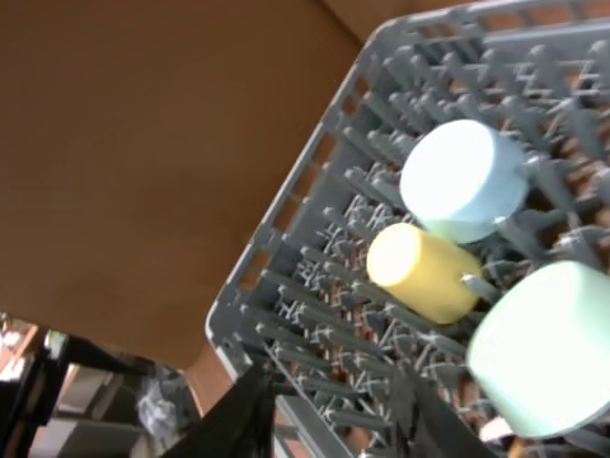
(1) How far is it from the fingertips to the cup @ (464, 178)?
Solution: 291 mm.
